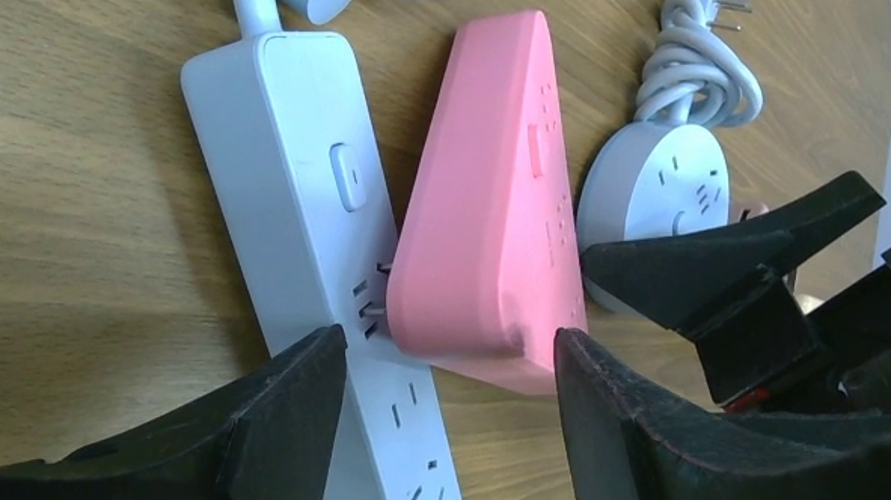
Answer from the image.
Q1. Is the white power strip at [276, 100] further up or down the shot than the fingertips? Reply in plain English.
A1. In the shot, the white power strip at [276, 100] appears further up.

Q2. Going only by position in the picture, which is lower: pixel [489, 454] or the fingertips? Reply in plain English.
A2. In the picture, pixel [489, 454] appears lower than the fingertips.

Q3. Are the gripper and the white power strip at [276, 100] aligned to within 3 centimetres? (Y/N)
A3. N

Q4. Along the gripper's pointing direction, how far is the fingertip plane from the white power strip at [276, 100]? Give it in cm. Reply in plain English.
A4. Along the gripper's pointing direction, the white power strip at [276, 100] lies ahead of the fingertips by 3.3 centimetres.

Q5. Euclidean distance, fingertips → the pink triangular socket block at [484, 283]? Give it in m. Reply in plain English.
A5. The gap from the gripper tips to the pink triangular socket block at [484, 283] is around 0.019 metres.

